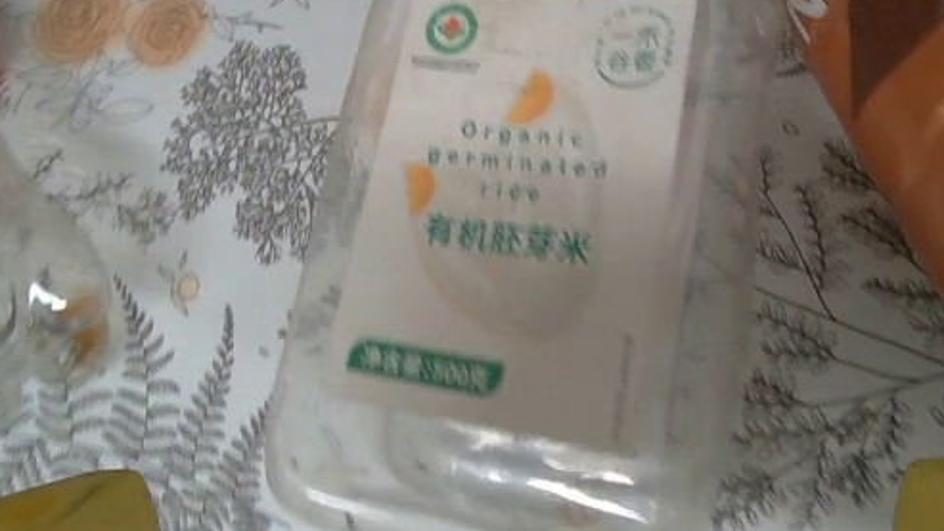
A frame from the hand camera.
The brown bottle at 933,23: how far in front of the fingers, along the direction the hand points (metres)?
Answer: The brown bottle at 933,23 is 0.054m ahead.
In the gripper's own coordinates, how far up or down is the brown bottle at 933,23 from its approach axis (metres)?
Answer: Jog 0.049m up.
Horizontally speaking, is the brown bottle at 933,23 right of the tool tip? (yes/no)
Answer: Yes
